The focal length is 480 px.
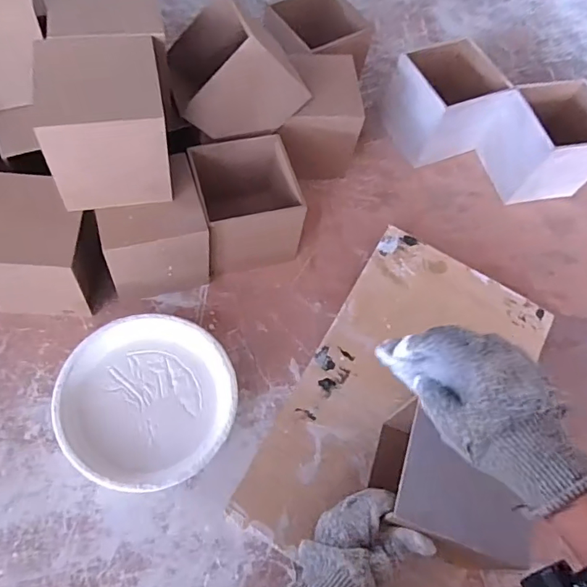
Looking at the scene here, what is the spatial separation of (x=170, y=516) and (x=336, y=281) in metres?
0.330

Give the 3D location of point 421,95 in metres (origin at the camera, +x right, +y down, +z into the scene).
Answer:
(0.165, -0.256, 0.651)

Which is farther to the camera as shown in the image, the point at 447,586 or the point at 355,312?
the point at 355,312

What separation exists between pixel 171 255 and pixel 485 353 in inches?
12.73

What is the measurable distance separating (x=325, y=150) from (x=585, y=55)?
0.582 metres

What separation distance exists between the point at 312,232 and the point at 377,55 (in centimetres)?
37.8

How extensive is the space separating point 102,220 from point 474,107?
492 mm

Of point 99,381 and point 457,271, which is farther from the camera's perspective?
point 457,271

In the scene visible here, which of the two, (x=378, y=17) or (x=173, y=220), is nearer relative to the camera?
(x=173, y=220)

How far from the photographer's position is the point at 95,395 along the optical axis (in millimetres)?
465

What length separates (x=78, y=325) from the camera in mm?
534

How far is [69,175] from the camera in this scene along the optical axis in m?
0.435

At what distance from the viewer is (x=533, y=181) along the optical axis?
675 mm

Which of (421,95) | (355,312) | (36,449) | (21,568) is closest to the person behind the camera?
(21,568)

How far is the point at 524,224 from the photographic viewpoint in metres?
0.706

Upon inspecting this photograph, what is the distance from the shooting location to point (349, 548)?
38.7 cm

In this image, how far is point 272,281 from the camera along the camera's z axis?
0.603 meters

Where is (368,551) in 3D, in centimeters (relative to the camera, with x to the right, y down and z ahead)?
(5.9, 20.8, 38.7)

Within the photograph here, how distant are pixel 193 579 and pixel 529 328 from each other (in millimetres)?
478

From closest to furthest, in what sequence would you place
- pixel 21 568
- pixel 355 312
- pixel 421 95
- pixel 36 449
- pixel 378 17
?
pixel 21 568
pixel 36 449
pixel 355 312
pixel 421 95
pixel 378 17

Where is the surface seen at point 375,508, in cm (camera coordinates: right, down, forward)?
(6.8, 18.0, 40.4)

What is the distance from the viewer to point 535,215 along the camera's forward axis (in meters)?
0.718

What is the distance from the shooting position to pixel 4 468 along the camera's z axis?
45.5 centimetres
